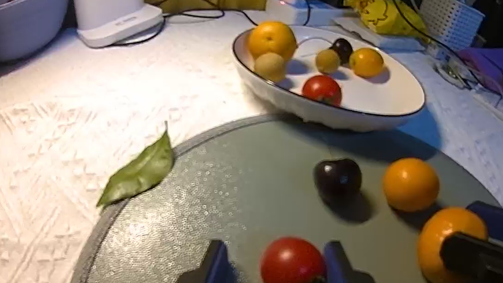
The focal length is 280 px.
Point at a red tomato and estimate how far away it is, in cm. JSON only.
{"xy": [294, 268], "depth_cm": 10.7}
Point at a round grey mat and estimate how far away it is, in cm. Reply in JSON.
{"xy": [192, 213], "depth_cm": 14.2}
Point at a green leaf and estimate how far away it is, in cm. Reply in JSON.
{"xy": [139, 173], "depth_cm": 15.0}
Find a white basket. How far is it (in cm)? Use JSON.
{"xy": [451, 14], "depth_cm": 36.3}
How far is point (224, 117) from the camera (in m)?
0.200
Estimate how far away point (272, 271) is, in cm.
11.0
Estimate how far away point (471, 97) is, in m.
0.326
